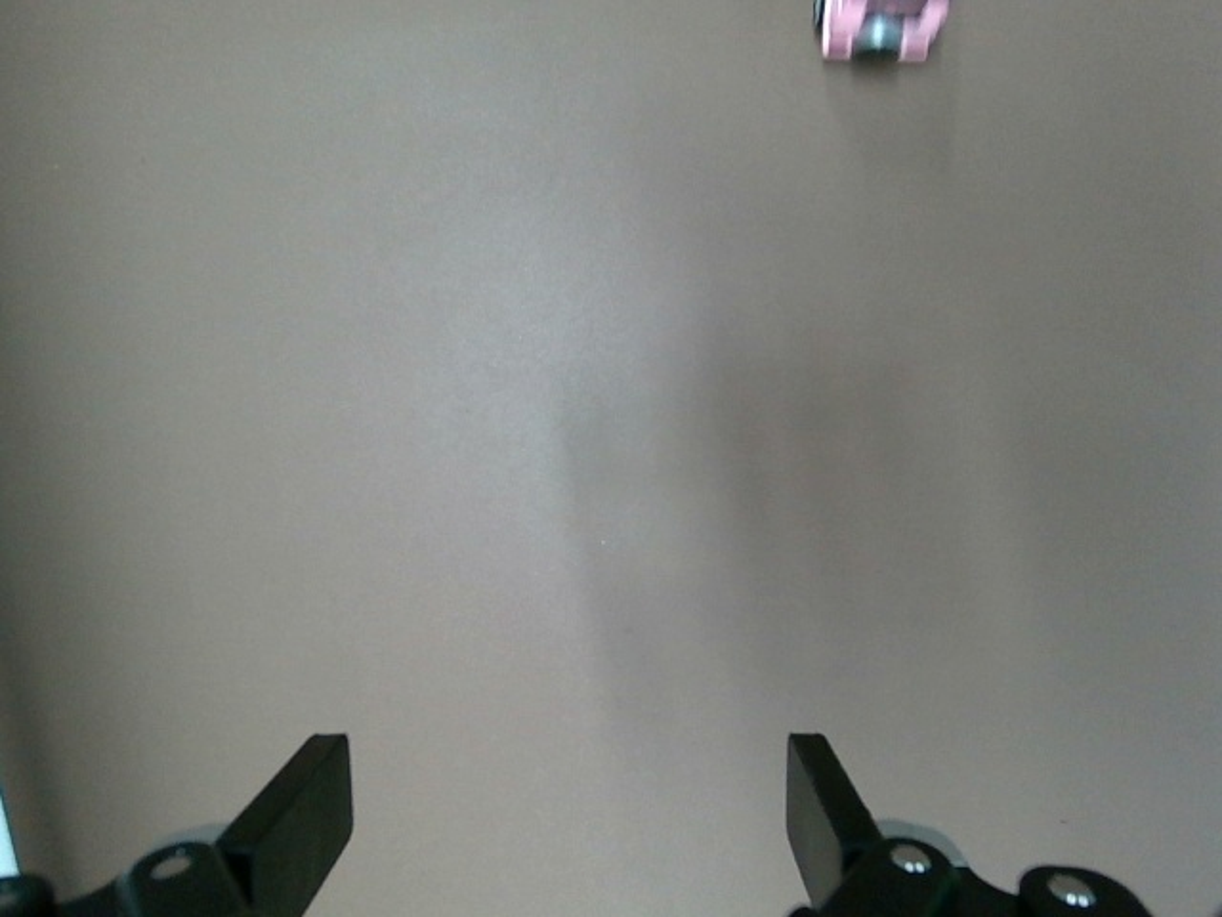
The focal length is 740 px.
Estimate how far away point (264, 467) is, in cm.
38.8
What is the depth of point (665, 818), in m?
0.40
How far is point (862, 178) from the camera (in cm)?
36.0
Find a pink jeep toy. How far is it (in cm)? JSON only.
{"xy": [884, 29], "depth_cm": 34.9}
